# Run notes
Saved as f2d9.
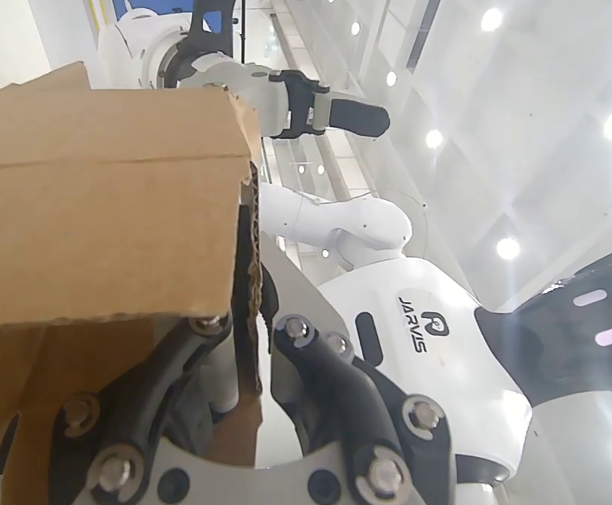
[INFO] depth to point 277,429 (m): 0.43
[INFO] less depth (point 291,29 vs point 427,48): point 427,48
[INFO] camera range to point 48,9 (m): 1.65
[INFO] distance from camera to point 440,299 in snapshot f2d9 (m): 0.48
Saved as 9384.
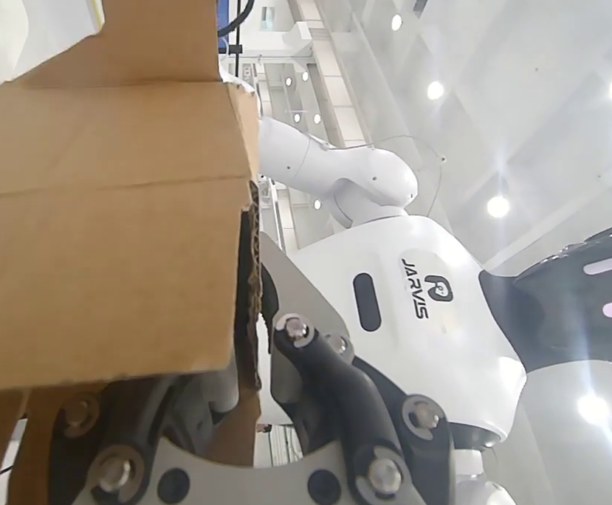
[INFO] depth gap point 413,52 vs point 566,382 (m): 1.41
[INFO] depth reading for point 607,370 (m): 3.27
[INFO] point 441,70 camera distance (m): 4.67
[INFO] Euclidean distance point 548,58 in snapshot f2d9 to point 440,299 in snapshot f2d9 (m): 4.48
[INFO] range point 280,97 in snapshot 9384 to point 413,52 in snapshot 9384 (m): 2.38
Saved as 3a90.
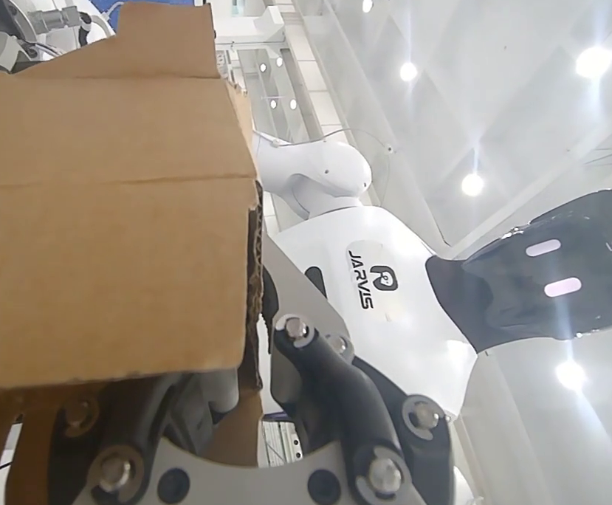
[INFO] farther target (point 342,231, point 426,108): point 426,108
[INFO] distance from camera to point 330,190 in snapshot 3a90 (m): 0.58
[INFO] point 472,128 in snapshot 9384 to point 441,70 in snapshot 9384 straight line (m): 0.89
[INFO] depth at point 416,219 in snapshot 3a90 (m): 4.90
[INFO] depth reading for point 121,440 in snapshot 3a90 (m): 0.06
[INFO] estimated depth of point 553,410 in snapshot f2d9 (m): 3.68
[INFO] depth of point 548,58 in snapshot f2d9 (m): 3.74
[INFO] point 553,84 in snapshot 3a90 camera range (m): 3.54
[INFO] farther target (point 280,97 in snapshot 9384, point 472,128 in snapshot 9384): point 280,97 in snapshot 9384
